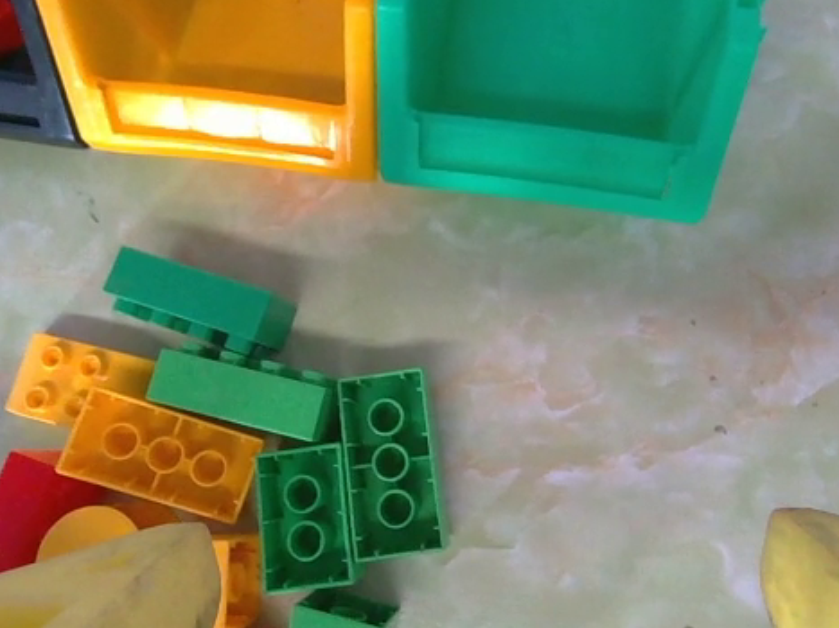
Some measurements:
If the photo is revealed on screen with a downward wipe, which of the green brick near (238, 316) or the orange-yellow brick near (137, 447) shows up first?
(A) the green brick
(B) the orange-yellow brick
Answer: A
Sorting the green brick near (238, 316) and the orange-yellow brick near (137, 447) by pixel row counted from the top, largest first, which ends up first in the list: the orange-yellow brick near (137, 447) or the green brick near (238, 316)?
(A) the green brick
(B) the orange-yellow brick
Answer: B
